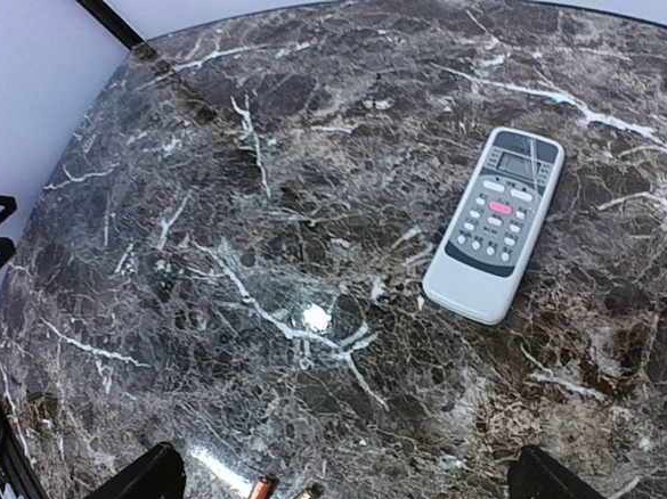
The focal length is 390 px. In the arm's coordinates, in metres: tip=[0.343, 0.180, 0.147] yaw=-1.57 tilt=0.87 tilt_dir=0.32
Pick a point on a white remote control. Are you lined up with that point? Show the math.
White remote control: pixel (476, 272)
Spot straight below the gripper: (433, 440)
Offset right in the image ≈ 0.033 m
Offset up in the image ≈ 0.095 m
Image right, in the arm's axes = (cos(yaw), sin(yaw)) = (cos(-1.57), sin(-1.57)) = (0.001, -1.000)
Image up, in the arm's axes = (-sin(yaw), cos(yaw)) = (1.000, 0.001)
Move = offset right × image right + offset up × image up = 0.033 × (0.001, -1.000) + 0.095 × (1.000, 0.001) = (0.095, -0.033) m
Target = tip + move = (0.343, 0.180) + (0.095, -0.033) = (0.438, 0.147) m
Distance to move = √(0.095² + (-0.033)²) = 0.101 m
Lined up (within 0.02 m)? 0.101 ≥ 0.02, so no
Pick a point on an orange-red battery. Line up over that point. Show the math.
Orange-red battery: pixel (258, 498)
Spot straight below the gripper: (433, 440)
Offset right in the image ≈ -0.118 m
Offset up in the image ≈ -0.044 m
Image right, in the arm's axes = (cos(yaw), sin(yaw)) = (cos(-1.57), sin(-1.57)) = (0.001, -1.000)
Image up, in the arm's axes = (-sin(yaw), cos(yaw)) = (1.000, 0.001)
Move = offset right × image right + offset up × image up = -0.118 × (0.001, -1.000) + (-0.044) × (1.000, 0.001) = (-0.044, 0.118) m
Target = tip + move = (0.343, 0.180) + (-0.044, 0.118) = (0.299, 0.298) m
Distance to move = √((-0.044)² + 0.118²) = 0.126 m
Already lined up (within 0.02 m)? 0.126 ≥ 0.02, so no
